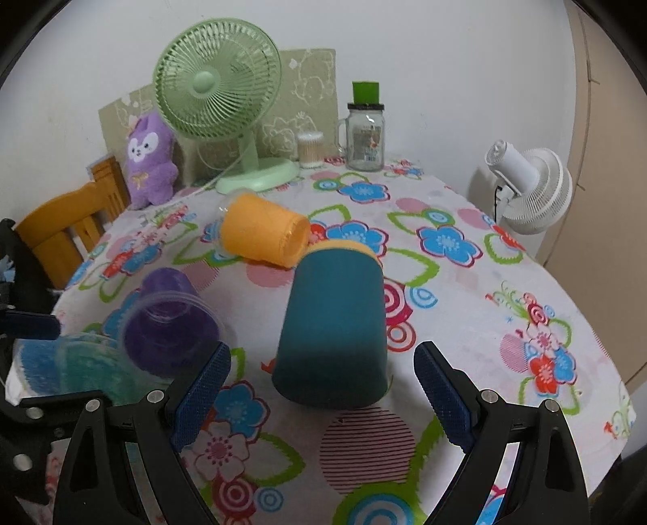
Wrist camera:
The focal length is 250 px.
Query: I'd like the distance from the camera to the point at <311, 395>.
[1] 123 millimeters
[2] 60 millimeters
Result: 1
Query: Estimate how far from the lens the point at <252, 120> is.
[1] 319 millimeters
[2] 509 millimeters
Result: 1
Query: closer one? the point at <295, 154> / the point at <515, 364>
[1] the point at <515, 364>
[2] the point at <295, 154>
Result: 1
